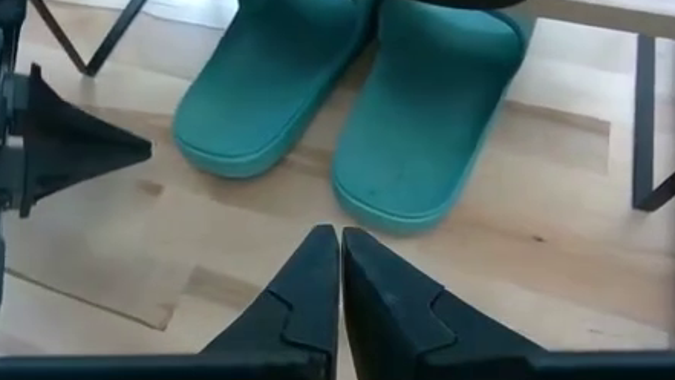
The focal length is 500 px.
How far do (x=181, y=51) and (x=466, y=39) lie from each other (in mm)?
219

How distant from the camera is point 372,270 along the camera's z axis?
8.4 centimetres

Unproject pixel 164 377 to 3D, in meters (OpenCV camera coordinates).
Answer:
(-0.012, 0.013, 0.034)

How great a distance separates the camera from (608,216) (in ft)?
1.04

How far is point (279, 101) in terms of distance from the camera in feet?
1.09

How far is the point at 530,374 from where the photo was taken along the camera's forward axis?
0.134ft

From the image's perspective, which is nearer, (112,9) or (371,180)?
(371,180)

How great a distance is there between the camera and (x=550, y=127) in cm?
34.5

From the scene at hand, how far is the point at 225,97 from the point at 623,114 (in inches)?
10.66

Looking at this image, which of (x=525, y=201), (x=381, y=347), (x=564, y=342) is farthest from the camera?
(x=525, y=201)

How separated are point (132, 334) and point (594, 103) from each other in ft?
1.11

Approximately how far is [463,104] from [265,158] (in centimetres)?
13.4

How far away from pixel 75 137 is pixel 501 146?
0.876ft

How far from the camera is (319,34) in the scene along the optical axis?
0.36m

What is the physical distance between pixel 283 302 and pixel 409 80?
289 millimetres

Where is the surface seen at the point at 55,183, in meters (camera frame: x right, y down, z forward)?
(-0.158, -0.004, 0.269)

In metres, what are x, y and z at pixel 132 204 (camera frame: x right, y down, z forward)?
(-0.140, 0.010, 0.331)

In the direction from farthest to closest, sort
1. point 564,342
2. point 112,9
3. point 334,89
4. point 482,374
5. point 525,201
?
1. point 112,9
2. point 334,89
3. point 525,201
4. point 564,342
5. point 482,374

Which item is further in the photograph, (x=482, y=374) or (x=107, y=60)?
(x=107, y=60)

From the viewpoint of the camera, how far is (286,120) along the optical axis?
0.33 meters

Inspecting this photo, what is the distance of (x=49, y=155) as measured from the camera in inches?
10.13

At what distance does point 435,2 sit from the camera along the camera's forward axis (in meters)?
0.19

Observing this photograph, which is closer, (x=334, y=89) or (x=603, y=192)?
(x=603, y=192)
